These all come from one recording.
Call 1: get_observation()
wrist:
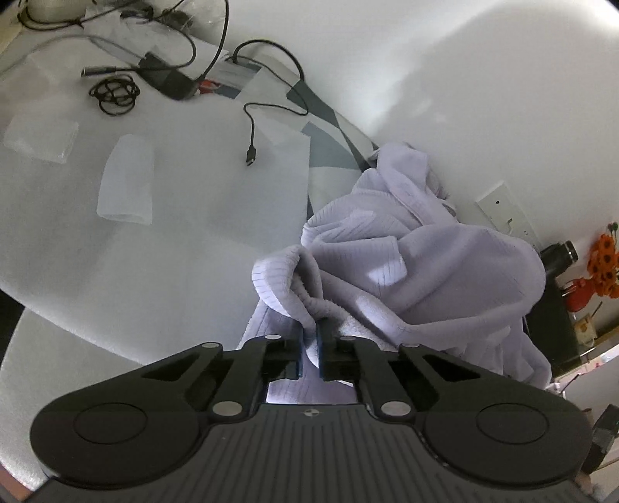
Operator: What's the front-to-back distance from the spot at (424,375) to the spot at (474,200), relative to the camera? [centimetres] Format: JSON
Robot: {"result_cm": 53.2}
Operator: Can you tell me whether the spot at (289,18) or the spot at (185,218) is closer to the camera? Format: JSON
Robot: {"result": "spot at (185,218)"}
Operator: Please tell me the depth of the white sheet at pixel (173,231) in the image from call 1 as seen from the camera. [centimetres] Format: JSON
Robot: {"result_cm": 17.5}
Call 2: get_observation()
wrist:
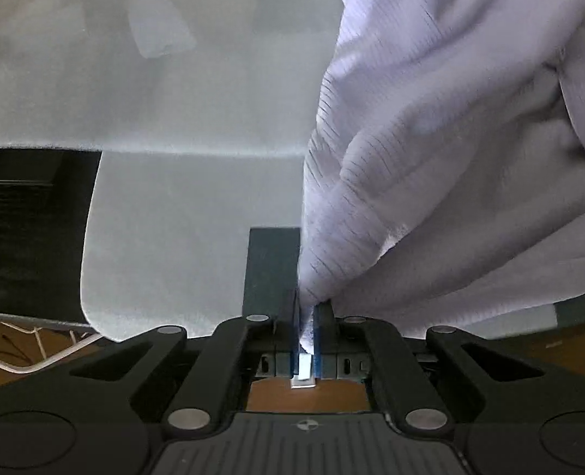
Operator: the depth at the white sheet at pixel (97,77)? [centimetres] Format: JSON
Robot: {"result_cm": 20.9}
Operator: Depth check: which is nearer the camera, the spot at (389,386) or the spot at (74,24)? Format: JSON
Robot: {"result": "spot at (389,386)"}
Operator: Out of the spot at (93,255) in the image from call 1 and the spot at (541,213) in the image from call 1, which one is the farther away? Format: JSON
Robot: {"result": "spot at (541,213) in the image from call 1"}
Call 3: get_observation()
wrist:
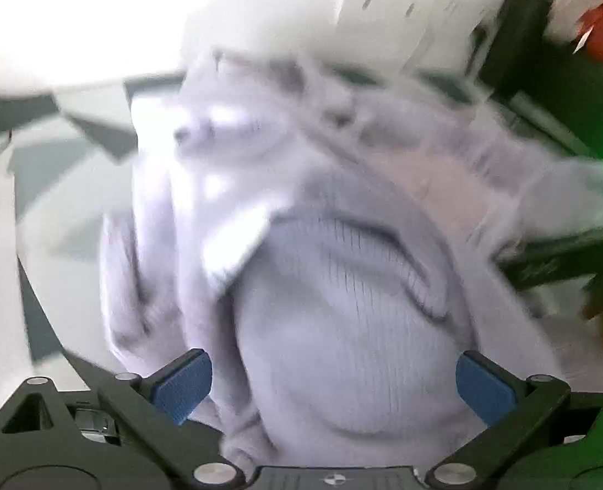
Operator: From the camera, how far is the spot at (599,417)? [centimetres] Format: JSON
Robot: {"result_cm": 6.2}
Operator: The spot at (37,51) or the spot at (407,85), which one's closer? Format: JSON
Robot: {"result": "spot at (37,51)"}
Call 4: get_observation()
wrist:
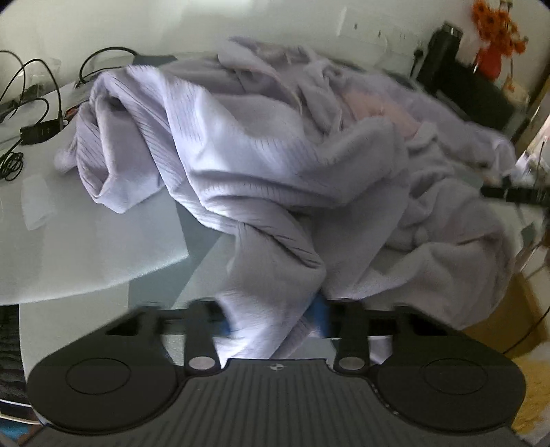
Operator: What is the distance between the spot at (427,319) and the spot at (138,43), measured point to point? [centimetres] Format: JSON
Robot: {"result_cm": 59.8}
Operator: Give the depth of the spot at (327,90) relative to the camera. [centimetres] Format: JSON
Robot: {"result_cm": 31.3}
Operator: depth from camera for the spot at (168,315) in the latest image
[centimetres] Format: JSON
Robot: {"result_cm": 8.3}
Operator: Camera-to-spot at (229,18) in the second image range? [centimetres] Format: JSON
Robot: {"result_cm": 26.2}
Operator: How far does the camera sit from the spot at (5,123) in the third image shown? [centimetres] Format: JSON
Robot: {"result_cm": 34.8}
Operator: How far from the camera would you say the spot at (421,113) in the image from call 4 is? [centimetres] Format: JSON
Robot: {"result_cm": 38.8}
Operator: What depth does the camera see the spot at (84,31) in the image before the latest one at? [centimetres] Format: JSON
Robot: {"result_cm": 37.9}
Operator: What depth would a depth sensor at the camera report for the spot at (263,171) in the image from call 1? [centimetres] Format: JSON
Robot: {"result_cm": 27.0}
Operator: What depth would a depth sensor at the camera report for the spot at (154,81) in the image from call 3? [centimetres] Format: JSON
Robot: {"result_cm": 45.0}
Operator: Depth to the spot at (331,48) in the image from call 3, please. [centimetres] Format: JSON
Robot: {"result_cm": 54.1}
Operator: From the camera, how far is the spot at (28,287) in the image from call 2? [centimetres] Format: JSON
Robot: {"result_cm": 19.0}
